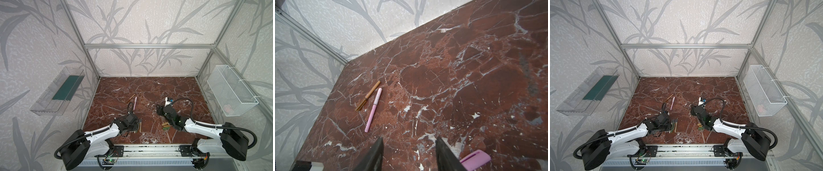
Query: what is distance between the pink pen located at (373, 110) and the pink cap located at (474, 160)
[A] 2.9 inches
[B] 5.7 inches
[C] 10.9 inches
[D] 1.5 inches
Result: [C] 10.9 inches
Query: Please tell me the depth of the pink pen located at (373, 110) as seen from the camera.
[A] 12.5 inches
[B] 8.1 inches
[C] 5.3 inches
[D] 19.2 inches
Result: [A] 12.5 inches
Query: Is the surface at (467, 112) or is the pink cap located at (474, 160) the farther one from the camera?
[A] the surface at (467, 112)
[B] the pink cap located at (474, 160)
Result: [A] the surface at (467, 112)
Query: Depth to the surface at (473, 147), please.
[A] 6.6 inches
[B] 3.4 inches
[C] 1.7 inches
[D] 13.0 inches
Result: [A] 6.6 inches
Query: In terms of distance from the camera, by what margin does the surface at (348, 34) exceed the surface at (342, 145)?
[A] 14.4 inches
[B] 9.4 inches
Result: [B] 9.4 inches
Query: Could you work out the distance between the surface at (342, 145) and the surface at (473, 147)?
[A] 7.7 inches
[B] 2.1 inches
[C] 14.9 inches
[D] 4.0 inches
Result: [C] 14.9 inches
Query: Along the viewing direction, how far away is the surface at (314, 38)?
[A] 12.1 inches
[B] 22.9 inches
Result: [B] 22.9 inches
Query: How much distance separates the camera from the surface at (356, 48)?
[A] 24.9 inches
[B] 35.3 inches
Result: [A] 24.9 inches
